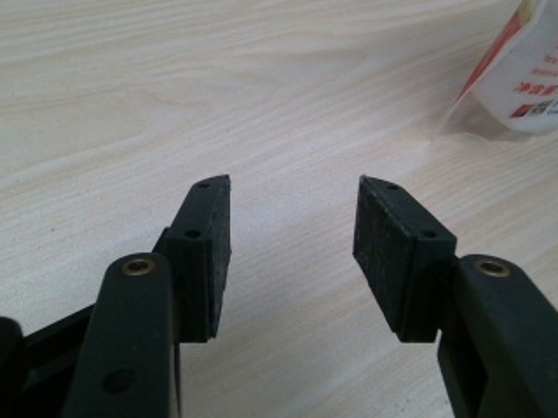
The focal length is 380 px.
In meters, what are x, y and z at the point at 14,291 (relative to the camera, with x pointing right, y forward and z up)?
(-0.088, 0.124, -0.028)

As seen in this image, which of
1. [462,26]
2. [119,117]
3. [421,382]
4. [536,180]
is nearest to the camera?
[421,382]

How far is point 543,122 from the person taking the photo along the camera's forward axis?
18.0 cm

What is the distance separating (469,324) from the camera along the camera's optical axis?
6.8cm

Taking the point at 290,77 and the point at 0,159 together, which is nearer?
the point at 0,159

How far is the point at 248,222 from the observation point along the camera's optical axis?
14.9 centimetres

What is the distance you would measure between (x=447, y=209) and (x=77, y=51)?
0.613 feet

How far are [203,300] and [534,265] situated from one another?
0.147 metres

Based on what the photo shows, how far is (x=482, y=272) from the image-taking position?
74mm

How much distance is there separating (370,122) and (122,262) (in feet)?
0.471

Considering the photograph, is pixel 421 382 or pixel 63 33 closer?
pixel 421 382

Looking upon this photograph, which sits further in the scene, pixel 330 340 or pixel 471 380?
pixel 330 340

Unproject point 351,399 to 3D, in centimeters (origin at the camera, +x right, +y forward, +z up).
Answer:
(2.4, 12.5, -6.3)

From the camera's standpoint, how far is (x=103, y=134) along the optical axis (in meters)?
0.158

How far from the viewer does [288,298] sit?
0.137 metres

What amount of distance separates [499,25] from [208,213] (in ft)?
0.828

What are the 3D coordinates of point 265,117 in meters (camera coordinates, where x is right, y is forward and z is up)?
(-0.006, 0.177, 0.043)

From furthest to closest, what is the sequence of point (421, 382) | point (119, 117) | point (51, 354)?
point (119, 117)
point (421, 382)
point (51, 354)

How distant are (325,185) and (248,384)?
84 mm

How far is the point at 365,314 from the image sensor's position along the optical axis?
0.139 meters

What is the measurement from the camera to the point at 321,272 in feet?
0.473

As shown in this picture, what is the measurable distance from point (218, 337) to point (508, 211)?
138 mm

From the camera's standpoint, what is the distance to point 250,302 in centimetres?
13.4
